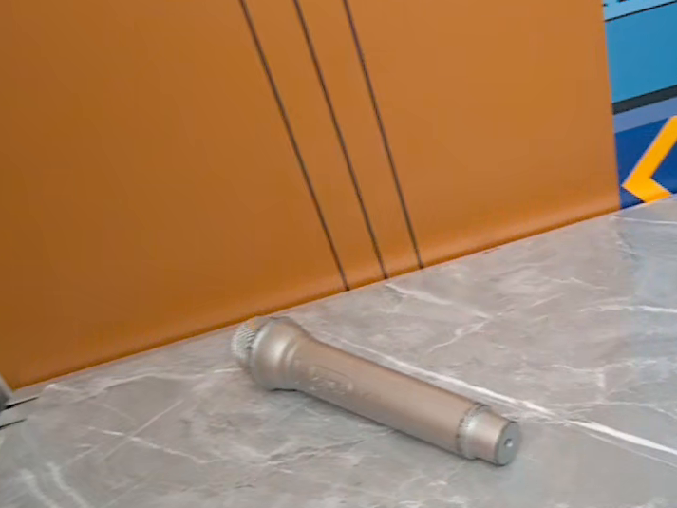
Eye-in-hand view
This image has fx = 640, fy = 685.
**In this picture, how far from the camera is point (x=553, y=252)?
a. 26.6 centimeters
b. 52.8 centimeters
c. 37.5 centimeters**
b. 52.8 centimeters

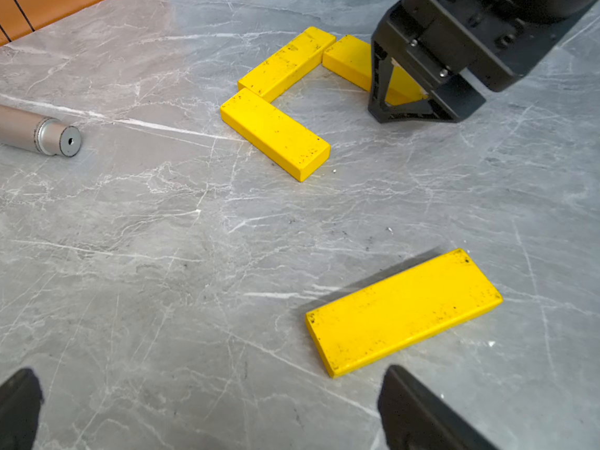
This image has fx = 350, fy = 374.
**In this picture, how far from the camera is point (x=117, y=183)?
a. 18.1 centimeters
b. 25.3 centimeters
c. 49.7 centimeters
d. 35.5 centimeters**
b. 25.3 centimeters

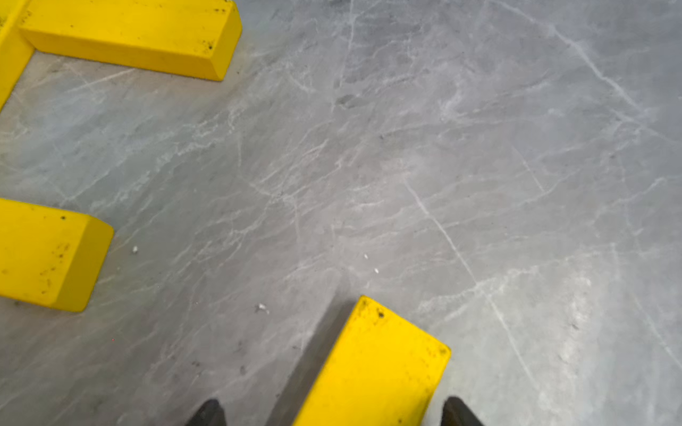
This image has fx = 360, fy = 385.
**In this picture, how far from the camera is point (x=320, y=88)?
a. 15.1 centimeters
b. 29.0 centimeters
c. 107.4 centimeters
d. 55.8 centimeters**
a. 15.1 centimeters

